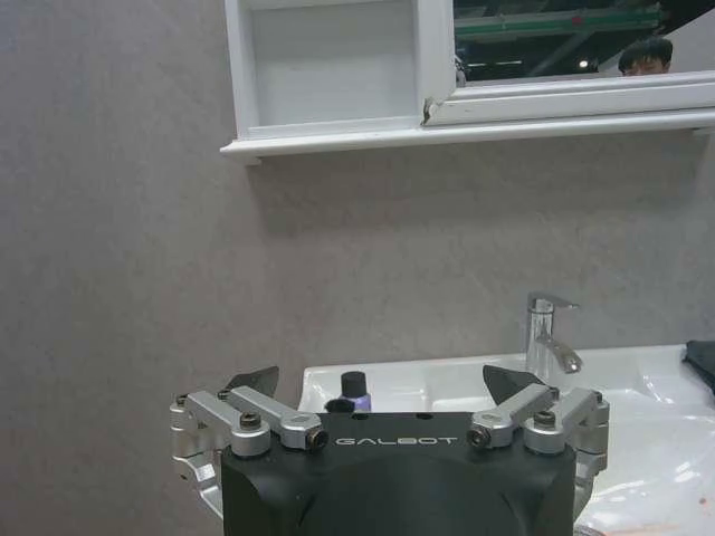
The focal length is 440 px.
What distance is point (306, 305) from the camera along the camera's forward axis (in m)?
0.791

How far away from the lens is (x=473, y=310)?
0.788 meters

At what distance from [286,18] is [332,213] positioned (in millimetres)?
329

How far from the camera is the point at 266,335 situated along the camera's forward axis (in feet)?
2.623

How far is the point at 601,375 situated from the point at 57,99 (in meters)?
1.066

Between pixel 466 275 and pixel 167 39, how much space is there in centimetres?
65.2

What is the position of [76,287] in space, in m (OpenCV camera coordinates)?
(-0.515, 0.027, 0.795)

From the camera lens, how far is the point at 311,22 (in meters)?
0.723

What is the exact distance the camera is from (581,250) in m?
0.772

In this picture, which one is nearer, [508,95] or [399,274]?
[508,95]

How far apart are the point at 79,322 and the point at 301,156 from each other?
50.9cm

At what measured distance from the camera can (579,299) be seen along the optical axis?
2.570ft

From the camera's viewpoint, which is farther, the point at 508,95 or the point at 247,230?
the point at 247,230

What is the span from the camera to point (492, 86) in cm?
64.5

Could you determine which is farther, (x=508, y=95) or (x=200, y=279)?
(x=200, y=279)

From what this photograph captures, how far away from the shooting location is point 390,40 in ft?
2.379

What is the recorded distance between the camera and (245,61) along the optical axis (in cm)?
66.0

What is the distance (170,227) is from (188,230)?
1.28 inches

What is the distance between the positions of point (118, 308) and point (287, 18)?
58.8 centimetres

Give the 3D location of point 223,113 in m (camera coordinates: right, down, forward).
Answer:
(-0.231, -0.274, 0.750)

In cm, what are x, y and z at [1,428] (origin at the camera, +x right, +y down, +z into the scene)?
(-68.5, 29.9, 83.6)
